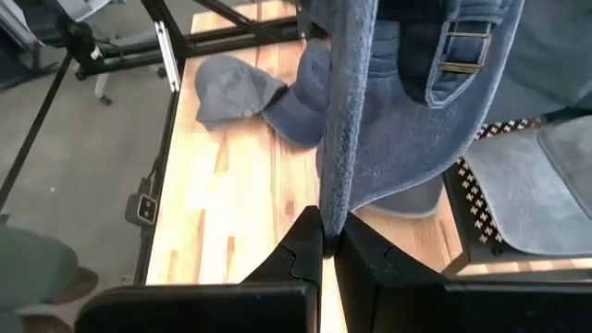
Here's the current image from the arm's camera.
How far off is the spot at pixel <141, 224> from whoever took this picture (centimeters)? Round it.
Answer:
52 cm
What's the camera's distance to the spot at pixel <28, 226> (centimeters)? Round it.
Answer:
160 cm
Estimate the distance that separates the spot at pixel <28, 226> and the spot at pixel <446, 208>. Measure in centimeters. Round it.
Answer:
205 cm
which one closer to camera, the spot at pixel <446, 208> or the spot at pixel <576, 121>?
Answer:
the spot at pixel <576, 121>
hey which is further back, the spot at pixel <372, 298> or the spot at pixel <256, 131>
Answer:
the spot at pixel <256, 131>
